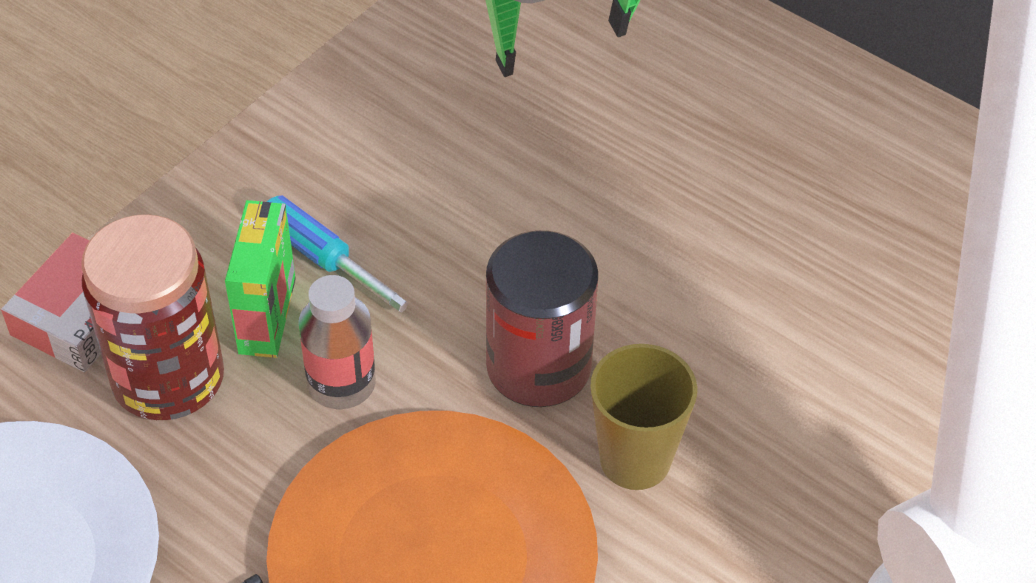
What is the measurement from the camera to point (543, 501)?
1189 millimetres

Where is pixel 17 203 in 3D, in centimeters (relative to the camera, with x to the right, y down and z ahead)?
(-62.9, -11.1, 226.4)

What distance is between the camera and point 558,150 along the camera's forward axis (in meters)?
1.396

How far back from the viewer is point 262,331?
4.090ft

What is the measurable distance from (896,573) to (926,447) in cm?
19.3

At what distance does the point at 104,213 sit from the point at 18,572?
1.148 metres

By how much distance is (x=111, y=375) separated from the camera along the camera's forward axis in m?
1.212

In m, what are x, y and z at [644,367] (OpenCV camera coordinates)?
(0.084, 0.050, 1.187)

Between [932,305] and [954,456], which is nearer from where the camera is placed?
[954,456]

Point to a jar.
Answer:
(152,317)

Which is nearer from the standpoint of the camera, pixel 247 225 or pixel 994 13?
pixel 994 13

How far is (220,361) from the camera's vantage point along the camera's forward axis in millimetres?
1242

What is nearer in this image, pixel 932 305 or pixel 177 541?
pixel 177 541

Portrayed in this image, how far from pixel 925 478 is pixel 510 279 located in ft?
1.028

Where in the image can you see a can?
(540, 317)

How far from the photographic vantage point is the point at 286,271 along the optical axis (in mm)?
1276

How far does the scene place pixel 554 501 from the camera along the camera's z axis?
46.78 inches

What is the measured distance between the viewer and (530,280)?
1177 millimetres

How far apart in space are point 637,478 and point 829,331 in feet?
0.654
